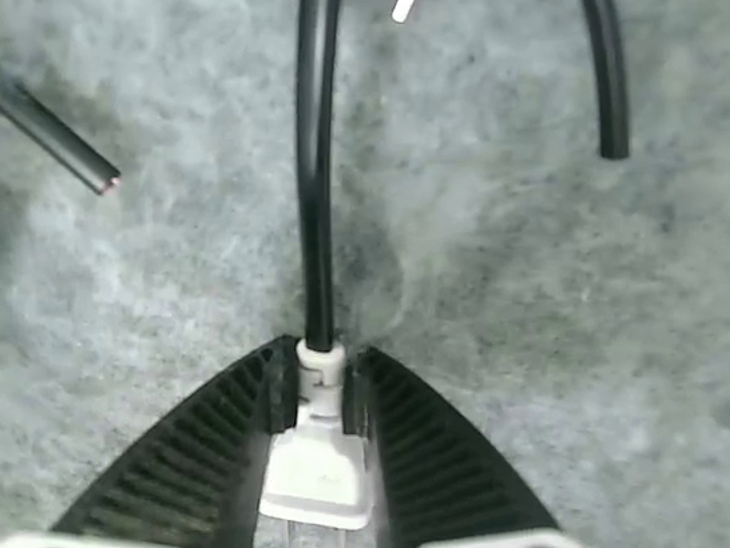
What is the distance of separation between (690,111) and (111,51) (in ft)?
0.29

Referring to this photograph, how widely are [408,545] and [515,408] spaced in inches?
2.01

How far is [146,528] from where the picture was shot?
7.9 cm

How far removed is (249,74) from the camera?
0.09 meters

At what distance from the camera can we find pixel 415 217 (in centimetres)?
10.2

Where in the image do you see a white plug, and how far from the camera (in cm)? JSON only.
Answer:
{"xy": [316, 456], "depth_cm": 12.2}

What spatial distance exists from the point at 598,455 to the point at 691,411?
21 millimetres

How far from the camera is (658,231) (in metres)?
0.10

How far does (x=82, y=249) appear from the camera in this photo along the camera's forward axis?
0.11m

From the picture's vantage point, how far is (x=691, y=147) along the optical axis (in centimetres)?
9.5

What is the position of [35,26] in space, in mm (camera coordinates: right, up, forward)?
(-48, 37, 88)

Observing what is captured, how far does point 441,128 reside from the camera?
0.09m

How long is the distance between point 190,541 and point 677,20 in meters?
0.10

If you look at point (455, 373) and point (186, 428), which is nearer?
point (186, 428)

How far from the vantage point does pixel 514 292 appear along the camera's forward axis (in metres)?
0.11

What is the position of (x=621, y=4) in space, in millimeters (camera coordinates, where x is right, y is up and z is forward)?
(36, 38, 85)

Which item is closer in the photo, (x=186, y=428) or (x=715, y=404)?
(x=186, y=428)
